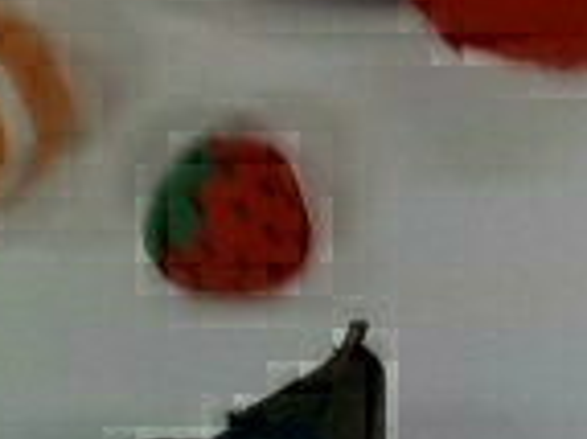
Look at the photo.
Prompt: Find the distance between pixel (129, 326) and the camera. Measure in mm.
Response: 307 mm

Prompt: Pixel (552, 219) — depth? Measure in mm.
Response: 298 mm

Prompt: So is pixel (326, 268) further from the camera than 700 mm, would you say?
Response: no

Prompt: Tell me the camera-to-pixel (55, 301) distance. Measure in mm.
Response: 309 mm

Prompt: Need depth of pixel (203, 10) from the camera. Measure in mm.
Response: 310 mm

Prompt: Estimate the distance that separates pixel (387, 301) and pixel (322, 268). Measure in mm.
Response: 17 mm

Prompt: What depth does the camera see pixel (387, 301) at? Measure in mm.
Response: 299 mm

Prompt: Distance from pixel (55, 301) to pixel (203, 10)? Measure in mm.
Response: 78 mm

